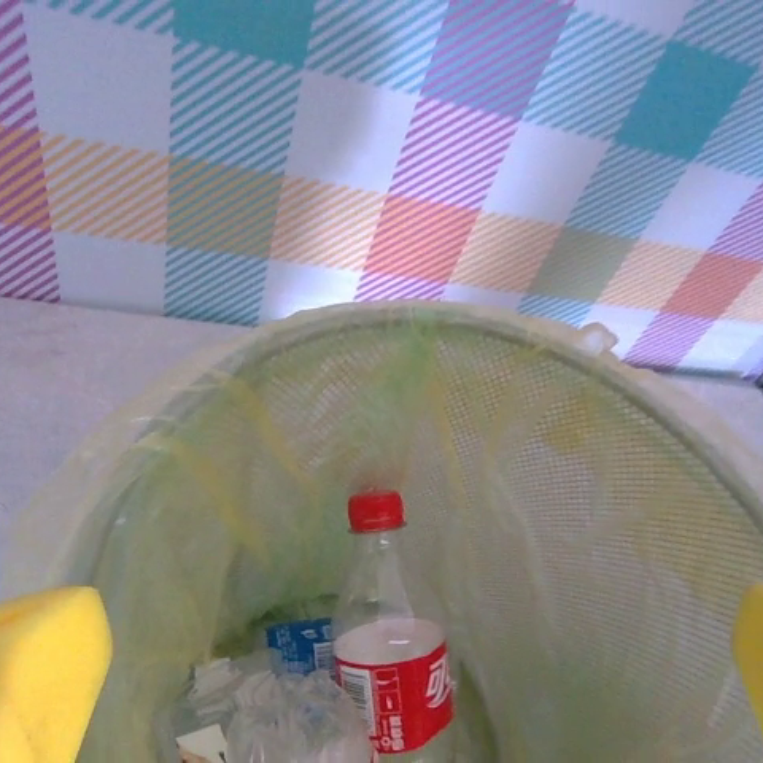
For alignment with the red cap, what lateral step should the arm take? Left: 0.8 inches.
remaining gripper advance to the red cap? 8.0 inches.
